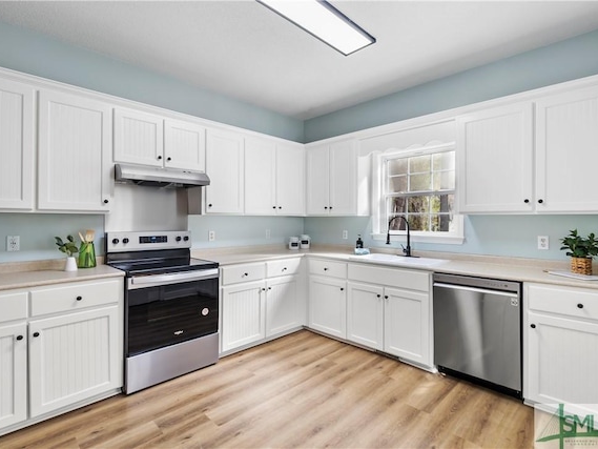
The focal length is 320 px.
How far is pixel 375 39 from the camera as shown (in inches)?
101

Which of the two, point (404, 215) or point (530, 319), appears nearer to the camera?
point (530, 319)

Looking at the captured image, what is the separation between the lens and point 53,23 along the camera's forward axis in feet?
8.11

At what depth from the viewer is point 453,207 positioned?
325 centimetres

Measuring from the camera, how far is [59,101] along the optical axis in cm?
241

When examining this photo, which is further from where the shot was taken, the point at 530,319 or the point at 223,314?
the point at 223,314

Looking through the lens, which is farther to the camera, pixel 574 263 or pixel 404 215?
pixel 404 215

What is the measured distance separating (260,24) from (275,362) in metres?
2.82

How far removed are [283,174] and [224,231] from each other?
0.98 metres

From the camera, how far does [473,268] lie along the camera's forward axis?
2606 mm

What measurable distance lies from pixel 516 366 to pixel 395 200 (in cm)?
203

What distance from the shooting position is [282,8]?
1999 millimetres

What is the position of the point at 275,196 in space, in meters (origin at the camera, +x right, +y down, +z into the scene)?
(-0.27, -0.34, 3.86)

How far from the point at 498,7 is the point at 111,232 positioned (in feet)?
11.3

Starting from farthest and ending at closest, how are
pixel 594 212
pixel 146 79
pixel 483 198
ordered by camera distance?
pixel 146 79 → pixel 483 198 → pixel 594 212

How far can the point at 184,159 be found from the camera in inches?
121

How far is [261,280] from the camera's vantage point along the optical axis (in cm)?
332

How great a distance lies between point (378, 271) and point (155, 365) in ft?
6.71

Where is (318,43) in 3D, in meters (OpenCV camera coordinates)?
(0.17, -1.50, 2.69)

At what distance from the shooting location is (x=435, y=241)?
10.7 ft

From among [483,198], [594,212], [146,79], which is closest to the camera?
[594,212]

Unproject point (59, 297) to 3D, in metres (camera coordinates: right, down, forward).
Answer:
(-1.57, 0.48, 2.15)

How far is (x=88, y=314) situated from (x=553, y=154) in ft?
11.5
